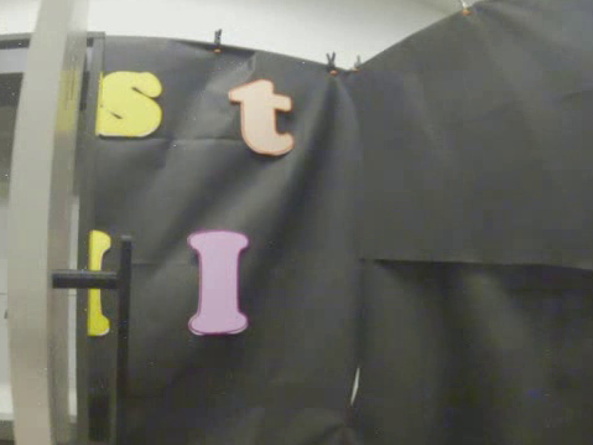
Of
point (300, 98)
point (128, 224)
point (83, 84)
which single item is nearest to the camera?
point (83, 84)

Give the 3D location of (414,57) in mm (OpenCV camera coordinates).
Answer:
(370, -524, 1002)

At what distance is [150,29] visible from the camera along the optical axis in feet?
3.599

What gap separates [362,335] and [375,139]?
633mm

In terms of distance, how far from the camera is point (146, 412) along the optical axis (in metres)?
0.893

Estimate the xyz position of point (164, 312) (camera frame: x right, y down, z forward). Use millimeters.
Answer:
(-326, 257, 946)

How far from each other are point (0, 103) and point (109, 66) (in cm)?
43.2

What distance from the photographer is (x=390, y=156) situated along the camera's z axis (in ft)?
3.615

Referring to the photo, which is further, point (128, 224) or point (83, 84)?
point (128, 224)

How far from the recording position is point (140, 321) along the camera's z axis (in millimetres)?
919

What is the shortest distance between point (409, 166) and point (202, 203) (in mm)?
553

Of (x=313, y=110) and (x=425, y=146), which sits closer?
(x=425, y=146)

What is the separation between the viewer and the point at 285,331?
107.2cm

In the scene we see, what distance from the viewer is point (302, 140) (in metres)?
1.178

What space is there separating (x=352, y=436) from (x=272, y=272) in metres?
0.618

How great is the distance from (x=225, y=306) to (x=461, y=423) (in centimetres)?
68.3

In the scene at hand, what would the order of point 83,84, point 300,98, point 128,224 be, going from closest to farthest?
point 83,84, point 128,224, point 300,98

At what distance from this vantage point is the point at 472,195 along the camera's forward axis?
85.6cm

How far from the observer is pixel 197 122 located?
106.8cm

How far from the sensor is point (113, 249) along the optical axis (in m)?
0.915

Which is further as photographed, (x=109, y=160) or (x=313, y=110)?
(x=313, y=110)

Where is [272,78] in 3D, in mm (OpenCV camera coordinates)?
(-31, -504, 1188)

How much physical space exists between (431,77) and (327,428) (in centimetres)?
115.8
